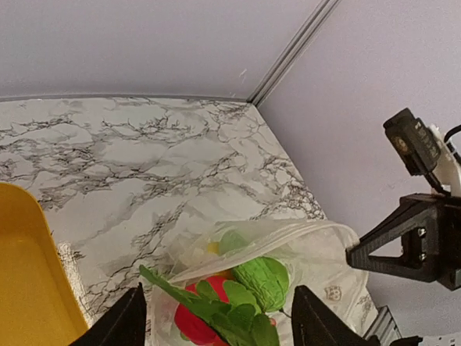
**Question:** To place the red fruit at (191, 326) at the yellow bin at (24, 304), which direction across the image would it travel, left or right? Answer in JSON.
**Answer:** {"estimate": "left"}

**Question:** Will moving the gripper forward by 0.1 m overshoot the yellow bin at (24, 304) at the fingertips? Answer in JSON.
**Answer:** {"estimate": true}

**Question:** For the gripper to back away from the yellow bin at (24, 304), is the correct image-space direction up or down? Answer in JSON.
**Answer:** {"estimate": "up"}

